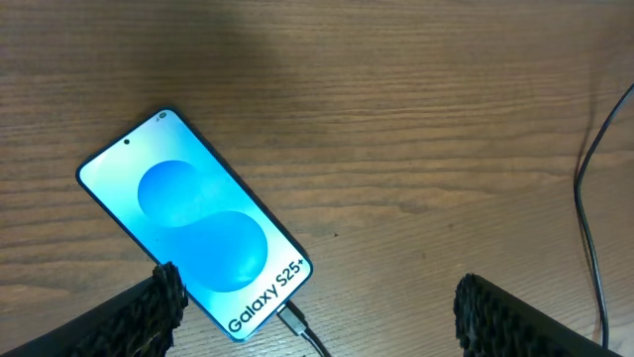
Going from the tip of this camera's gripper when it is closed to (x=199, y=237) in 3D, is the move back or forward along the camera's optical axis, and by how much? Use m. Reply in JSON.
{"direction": "forward", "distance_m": 0.123}

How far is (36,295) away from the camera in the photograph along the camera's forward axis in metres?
0.20

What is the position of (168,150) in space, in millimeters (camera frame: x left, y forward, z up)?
(102, 218, 19)

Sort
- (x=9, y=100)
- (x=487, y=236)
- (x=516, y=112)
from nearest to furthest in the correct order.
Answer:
1. (x=9, y=100)
2. (x=487, y=236)
3. (x=516, y=112)

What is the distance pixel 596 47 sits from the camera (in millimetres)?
372

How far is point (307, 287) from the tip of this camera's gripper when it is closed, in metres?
0.16

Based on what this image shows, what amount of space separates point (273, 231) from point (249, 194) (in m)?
0.03

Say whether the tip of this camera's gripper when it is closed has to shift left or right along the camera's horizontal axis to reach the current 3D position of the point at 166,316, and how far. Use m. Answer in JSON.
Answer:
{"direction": "left", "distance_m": 0.043}

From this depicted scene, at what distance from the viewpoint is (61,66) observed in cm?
21.1

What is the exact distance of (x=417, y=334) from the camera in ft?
0.88

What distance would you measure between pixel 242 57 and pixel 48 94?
130mm

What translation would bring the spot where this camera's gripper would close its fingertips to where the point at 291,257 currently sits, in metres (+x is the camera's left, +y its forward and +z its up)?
(0.020, 0.140, -0.024)

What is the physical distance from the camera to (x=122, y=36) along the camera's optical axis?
8.82 inches

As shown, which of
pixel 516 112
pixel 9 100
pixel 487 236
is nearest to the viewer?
pixel 9 100

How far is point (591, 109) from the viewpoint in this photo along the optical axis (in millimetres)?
359

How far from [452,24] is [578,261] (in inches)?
10.85

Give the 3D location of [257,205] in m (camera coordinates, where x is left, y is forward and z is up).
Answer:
(0.045, 0.231, -0.019)

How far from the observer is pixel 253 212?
23.0 cm

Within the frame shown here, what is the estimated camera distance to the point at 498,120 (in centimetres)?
31.7

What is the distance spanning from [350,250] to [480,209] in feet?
0.45

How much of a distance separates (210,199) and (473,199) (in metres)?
0.23

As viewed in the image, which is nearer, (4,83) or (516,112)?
(4,83)

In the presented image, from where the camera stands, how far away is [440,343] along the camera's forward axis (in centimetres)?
27.5

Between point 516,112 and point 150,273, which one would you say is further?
point 516,112

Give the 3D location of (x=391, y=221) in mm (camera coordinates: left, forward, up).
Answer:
(-61, 272, -36)

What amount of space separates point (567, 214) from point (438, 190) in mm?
161
